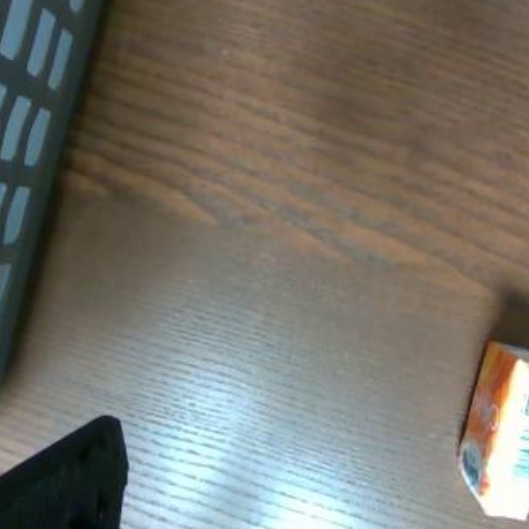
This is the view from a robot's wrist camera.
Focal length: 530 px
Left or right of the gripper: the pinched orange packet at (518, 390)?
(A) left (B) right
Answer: B
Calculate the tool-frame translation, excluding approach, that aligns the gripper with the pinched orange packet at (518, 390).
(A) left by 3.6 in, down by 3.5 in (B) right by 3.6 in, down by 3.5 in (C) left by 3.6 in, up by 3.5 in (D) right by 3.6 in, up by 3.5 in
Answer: B
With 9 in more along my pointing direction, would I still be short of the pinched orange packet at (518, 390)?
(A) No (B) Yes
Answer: A
